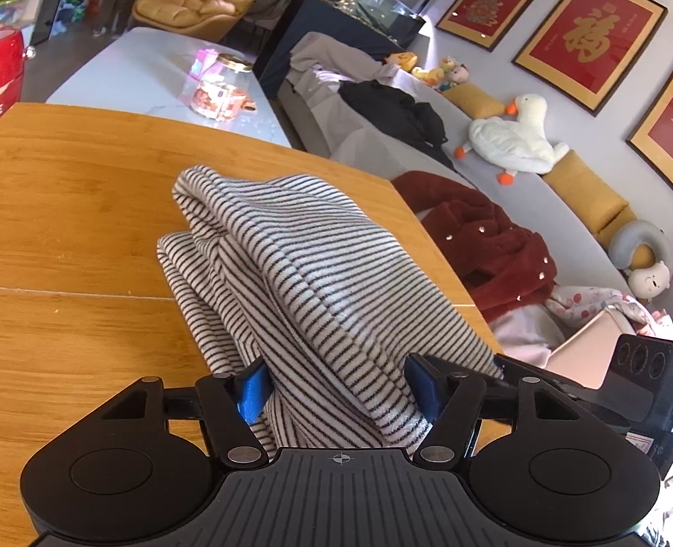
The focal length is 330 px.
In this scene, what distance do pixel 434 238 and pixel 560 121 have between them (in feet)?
4.266

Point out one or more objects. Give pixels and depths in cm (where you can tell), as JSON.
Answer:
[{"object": "red coat", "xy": [483, 241], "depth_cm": 78.2}, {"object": "goose plush", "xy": [514, 136], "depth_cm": 137.8}, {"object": "grey sofa", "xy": [536, 202], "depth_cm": 128.4}, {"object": "wooden table", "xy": [77, 202], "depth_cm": 19.0}, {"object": "white coffee table", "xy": [134, 75], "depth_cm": 63.0}, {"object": "black-and-white striped garment", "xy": [296, 272]}]

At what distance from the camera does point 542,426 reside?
0.201ft

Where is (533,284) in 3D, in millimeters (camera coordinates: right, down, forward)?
(508, 27, 734)

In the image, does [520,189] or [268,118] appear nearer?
[268,118]

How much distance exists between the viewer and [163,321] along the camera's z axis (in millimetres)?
178

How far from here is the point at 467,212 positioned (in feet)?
2.954

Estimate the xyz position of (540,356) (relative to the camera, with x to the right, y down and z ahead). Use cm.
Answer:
(49.0, 19.7, 65.8)

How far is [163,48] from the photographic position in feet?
2.925

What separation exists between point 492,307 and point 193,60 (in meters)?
1.268

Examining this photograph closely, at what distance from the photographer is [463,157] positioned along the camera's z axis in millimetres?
1562

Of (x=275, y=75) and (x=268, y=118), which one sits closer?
(x=268, y=118)

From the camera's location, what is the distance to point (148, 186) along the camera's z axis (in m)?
0.245

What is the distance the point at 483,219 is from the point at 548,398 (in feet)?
3.075

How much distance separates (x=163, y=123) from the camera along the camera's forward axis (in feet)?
1.054

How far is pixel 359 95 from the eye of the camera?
56.17 inches

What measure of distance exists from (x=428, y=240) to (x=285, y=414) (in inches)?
15.57
